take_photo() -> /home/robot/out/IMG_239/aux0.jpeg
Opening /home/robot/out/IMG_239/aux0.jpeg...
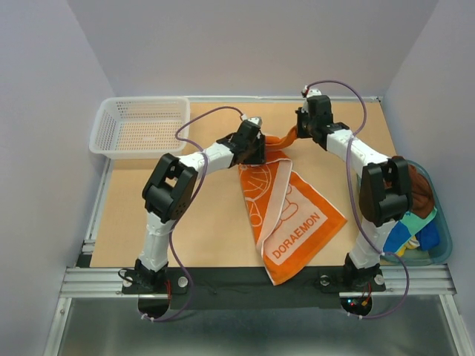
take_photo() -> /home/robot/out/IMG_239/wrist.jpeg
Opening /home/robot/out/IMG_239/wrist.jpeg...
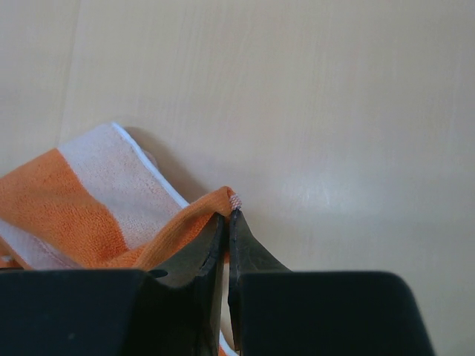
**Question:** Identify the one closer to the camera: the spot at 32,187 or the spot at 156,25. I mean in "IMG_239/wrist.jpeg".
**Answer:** That would be the spot at 32,187.

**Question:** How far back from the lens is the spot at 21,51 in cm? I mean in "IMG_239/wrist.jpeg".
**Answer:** Approximately 29.4 centimetres.

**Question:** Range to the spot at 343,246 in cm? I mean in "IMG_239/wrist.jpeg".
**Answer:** Depth: 25.6 centimetres.

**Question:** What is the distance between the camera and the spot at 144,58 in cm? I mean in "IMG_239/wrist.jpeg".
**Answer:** Close to 28.4 centimetres.

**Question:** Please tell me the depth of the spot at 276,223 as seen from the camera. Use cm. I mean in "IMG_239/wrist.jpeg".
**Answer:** It's roughly 26.1 centimetres from the lens.

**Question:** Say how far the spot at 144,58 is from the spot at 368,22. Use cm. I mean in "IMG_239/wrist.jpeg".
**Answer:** It comes to 21.2 centimetres.

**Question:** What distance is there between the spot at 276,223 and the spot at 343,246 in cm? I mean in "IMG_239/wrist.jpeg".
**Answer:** It comes to 6.1 centimetres.

